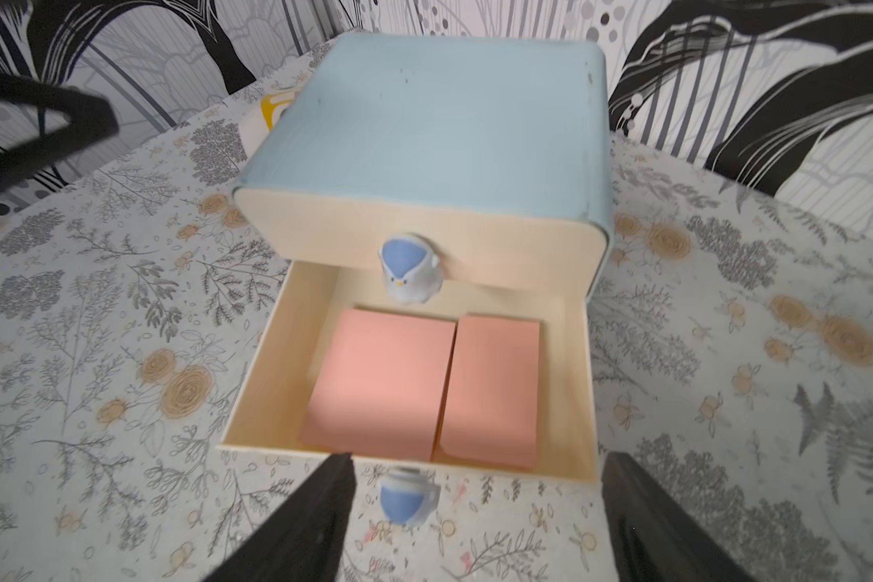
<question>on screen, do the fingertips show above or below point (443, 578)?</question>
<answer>above</answer>
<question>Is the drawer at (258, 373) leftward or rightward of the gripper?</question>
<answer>left</answer>
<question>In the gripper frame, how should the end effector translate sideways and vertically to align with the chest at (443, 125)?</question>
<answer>2 cm to the left and 8 cm up</answer>
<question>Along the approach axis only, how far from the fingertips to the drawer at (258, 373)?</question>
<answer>around 7 cm</answer>
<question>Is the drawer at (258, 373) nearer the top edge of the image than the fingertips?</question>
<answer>yes</answer>
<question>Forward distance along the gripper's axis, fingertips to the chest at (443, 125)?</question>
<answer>around 11 cm</answer>
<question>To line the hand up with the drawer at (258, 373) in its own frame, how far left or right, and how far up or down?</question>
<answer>11 cm to the left and 3 cm down</answer>
